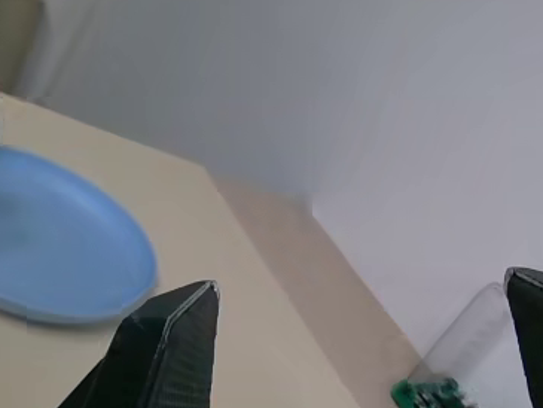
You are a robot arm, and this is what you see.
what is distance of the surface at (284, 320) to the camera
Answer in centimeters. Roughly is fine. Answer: 61 cm
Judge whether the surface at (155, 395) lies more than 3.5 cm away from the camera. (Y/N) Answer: Y
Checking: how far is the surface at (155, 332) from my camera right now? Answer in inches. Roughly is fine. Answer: 3 in
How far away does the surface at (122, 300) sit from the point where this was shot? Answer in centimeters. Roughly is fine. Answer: 45 cm
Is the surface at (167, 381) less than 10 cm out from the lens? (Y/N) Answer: Y
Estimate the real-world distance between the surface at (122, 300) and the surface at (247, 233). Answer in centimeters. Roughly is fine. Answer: 30 cm
